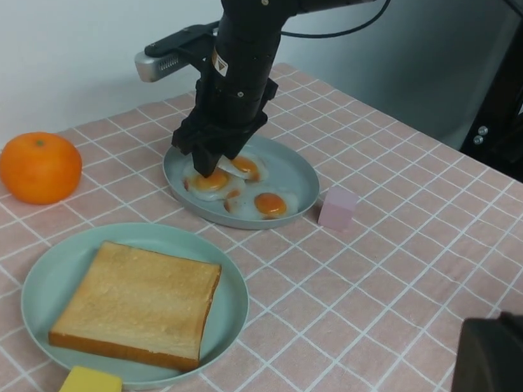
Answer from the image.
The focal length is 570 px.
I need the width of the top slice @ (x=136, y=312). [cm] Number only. 11.2
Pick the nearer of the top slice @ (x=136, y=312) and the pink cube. top slice
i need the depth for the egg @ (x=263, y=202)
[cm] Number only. 67.5
